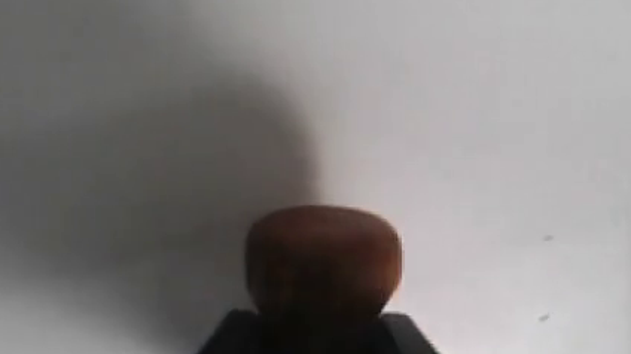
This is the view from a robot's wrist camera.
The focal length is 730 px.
the small rounded knob observed depth:
0.106 m
grip width for the small rounded knob:
0.024 m
